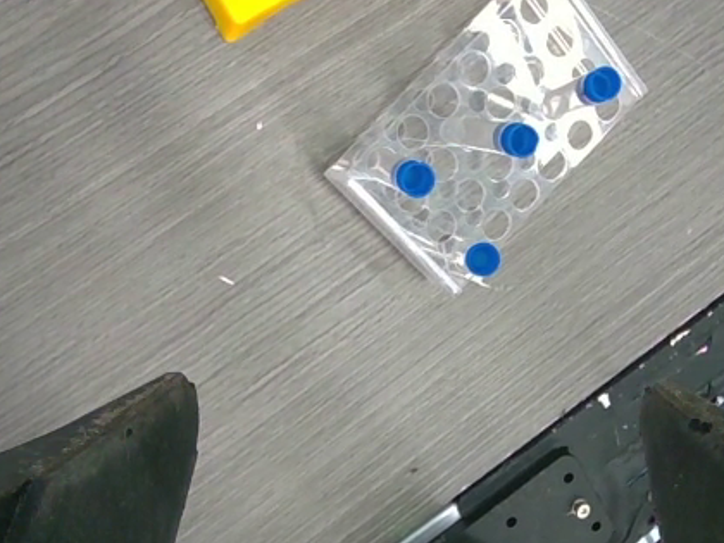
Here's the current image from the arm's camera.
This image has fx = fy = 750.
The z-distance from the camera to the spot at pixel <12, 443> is 33.3 centimetres.
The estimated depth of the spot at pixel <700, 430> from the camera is 11.1 centimetres.
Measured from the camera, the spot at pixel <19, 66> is 30.4 centimetres away.
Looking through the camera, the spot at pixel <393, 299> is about 36.4 centimetres away.
